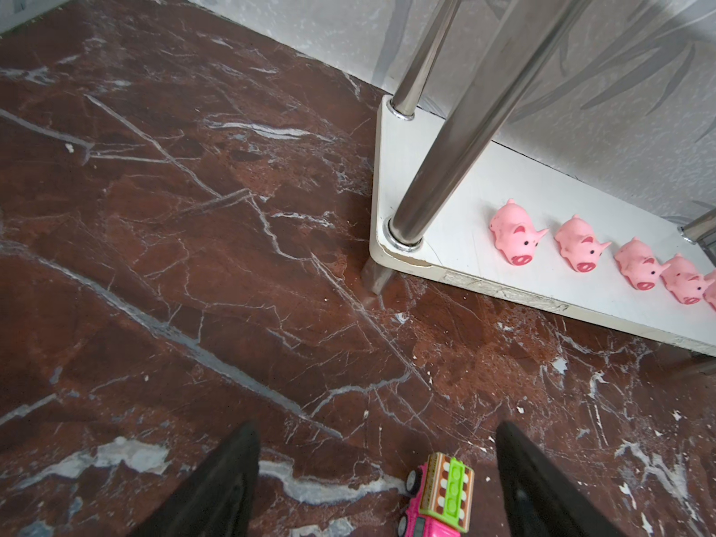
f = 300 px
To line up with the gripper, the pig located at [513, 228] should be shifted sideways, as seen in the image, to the left.
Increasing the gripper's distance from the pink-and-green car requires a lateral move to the left.
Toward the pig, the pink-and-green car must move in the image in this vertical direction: up.
